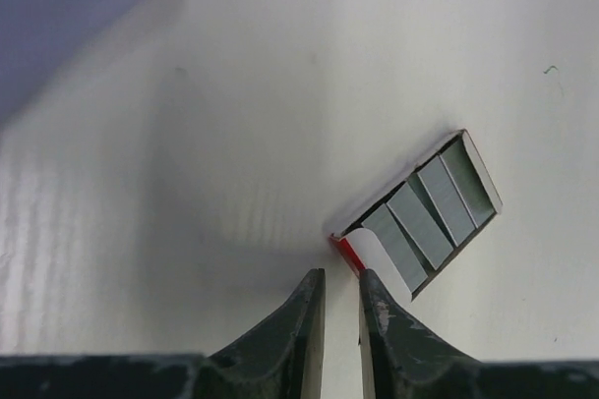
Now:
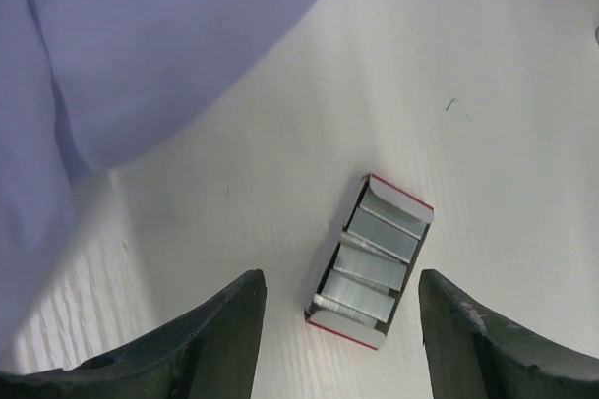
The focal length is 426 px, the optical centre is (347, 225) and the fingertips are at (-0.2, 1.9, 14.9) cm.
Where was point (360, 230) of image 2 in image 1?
[429, 180]
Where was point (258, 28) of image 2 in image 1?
out of view
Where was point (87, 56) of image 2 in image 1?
out of view
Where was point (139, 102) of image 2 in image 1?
out of view
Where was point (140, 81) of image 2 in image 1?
out of view
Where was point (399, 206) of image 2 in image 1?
[482, 181]
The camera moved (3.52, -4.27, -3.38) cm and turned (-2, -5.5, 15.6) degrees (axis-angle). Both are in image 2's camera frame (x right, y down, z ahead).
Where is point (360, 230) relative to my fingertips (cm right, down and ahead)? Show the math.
Same point in image 1: (429, 180)
Lens distortion: small
Corrected for the turn = (429, 180) rotated by (2, 5.5, -15.6) degrees = (455, 137)
Disparity in x = 455 - 360 = 95 px
Pixels from centre = 455 - 347 = 108 px
Depth = (focal length * move right - pixels from centre * move ahead) / disparity = (426 * 3.52 - 108 * (-3.38)) / 95 = (1499.52 - (-365.04)) / 95 = 1864.56 / 95 = 19.6 cm
Right of the camera = (x - centre x) * depth / focal length = (360 - 347) * 19.6 / 426 = 0.6 cm
Down from the camera = (y - centre y) * depth / focal length = (230 - 225) * 19.6 / 426 = 0.2 cm
From the fingertips = (right, down, depth) - fingertips = (0.6, 0.2, 19.6) - (-0.2, 1.9, 14.9) = (0.8, -1.7, 4.7) cm
Would closing now pinch that exact spot? no
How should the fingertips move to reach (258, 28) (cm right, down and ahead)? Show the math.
Same point in image 1: out of view, so can't triangulate
Depth by eye ≈ 16.7 cm
Right of the camera = (x - centre x) * depth / focal length = (258 - 347) * 16.7 / 426 = -3.5 cm
Down from the camera = (y - centre y) * depth / focal length = (28 - 225) * 16.7 / 426 = -7.7 cm
From the fingertips = (right, down, depth) - fingertips = (-3.5, -7.7, 16.7) - (-0.2, 1.9, 14.9) = (-3.3, -9.6, 1.8) cm
Would closing now pinch that exact spot? no
